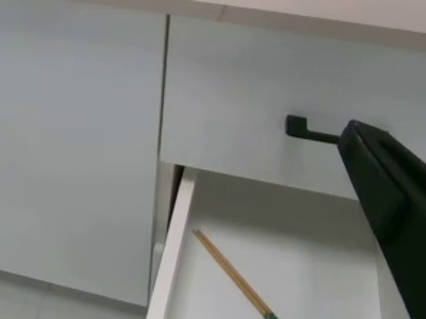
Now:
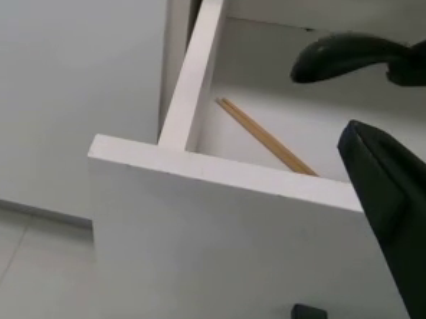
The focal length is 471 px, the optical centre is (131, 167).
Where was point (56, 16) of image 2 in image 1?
[79, 185]
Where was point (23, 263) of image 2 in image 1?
out of view
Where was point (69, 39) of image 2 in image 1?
[87, 197]
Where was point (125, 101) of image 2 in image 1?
[127, 233]
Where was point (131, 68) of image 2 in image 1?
[131, 217]
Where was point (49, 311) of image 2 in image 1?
out of view
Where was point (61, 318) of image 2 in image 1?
out of view
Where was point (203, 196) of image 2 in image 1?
out of view
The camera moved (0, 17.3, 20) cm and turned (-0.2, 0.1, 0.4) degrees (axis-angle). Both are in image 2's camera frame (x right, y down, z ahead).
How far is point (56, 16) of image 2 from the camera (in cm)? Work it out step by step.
In image 1: (79, 185)
Lens distortion: small
Without the rotation = (79, 185) rotated by (0.2, -0.1, -0.4) degrees = (78, 184)
Disparity in y = 184 - 16 = 168 px
Pixels from centre = 184 - 167 = 17 px
Depth = (focal length * move down - pixels from centre * move ahead) / disparity = (471 * 17.3 - 17 * 20) / 168 = (8148.3 - 340) / 168 = 7808.3 / 168 = 46.5 cm
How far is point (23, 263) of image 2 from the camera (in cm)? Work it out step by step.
In image 1: out of view, so can't triangulate
Depth ≈ 80.8 cm
